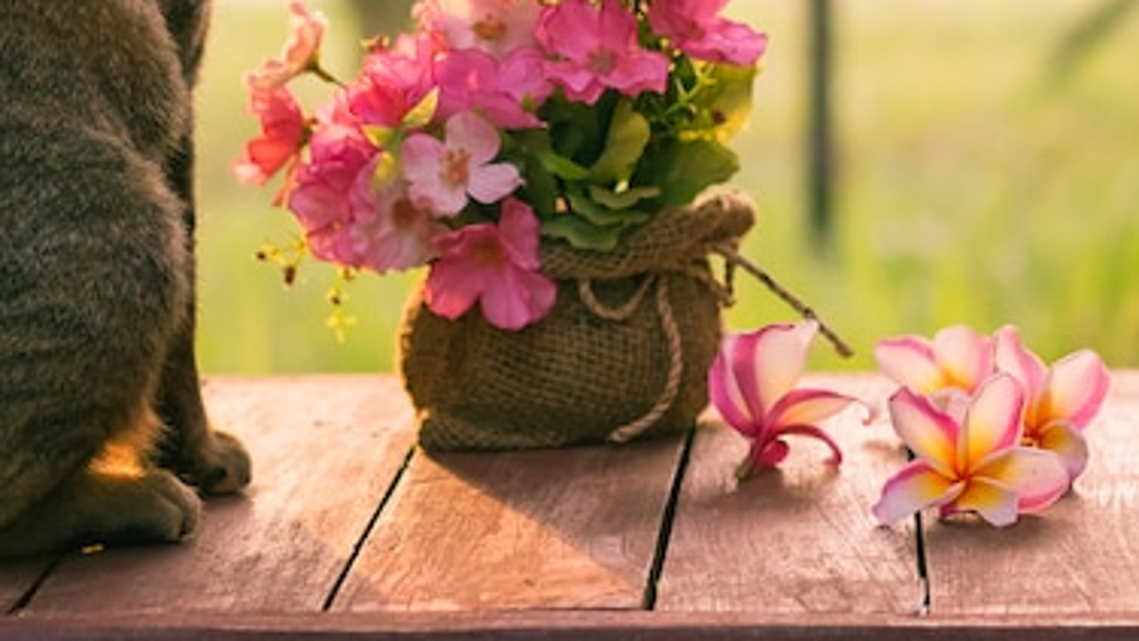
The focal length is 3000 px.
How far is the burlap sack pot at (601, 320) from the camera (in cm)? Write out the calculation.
Edge pixels: (398, 341), (753, 227)
Actual span ≈ 35.6 cm
Span in pixels = sqrt((753 - 398)^2 + (341 - 227)^2) = 373 px
Distance from the camera = focal length * actual span / span in pixels = 3000 * 35.6 / 373 = 286.3 cm
